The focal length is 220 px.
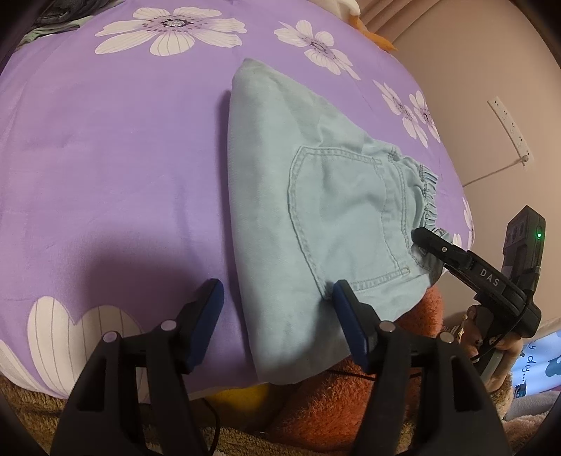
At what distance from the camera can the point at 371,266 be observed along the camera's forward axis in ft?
0.480

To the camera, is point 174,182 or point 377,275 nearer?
point 174,182

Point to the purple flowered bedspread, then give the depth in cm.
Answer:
[105,158], 9.6 cm

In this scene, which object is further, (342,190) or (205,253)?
(342,190)

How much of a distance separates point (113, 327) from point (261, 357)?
80mm

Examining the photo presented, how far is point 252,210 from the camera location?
0.113 m

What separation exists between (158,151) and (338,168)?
0.123m

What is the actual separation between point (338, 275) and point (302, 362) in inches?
2.22

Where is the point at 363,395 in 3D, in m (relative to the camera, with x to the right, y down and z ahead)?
(0.108, 0.221, 0.206)

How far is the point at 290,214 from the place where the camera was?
0.380 feet

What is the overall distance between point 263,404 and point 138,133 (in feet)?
1.221

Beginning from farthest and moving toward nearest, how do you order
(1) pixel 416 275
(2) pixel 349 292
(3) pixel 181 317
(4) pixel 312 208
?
(1) pixel 416 275 > (4) pixel 312 208 > (2) pixel 349 292 > (3) pixel 181 317

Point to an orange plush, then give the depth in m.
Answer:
[350, 392], 0.205 m

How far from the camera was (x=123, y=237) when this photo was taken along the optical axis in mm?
91

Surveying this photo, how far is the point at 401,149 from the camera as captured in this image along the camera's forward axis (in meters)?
0.325

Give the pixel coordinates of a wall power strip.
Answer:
(508, 129)

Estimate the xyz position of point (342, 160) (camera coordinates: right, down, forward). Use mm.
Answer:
(44, -50, 146)

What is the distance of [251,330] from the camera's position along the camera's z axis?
4.05 inches

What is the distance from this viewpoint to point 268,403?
25.5 cm

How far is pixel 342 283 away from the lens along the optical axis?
108mm
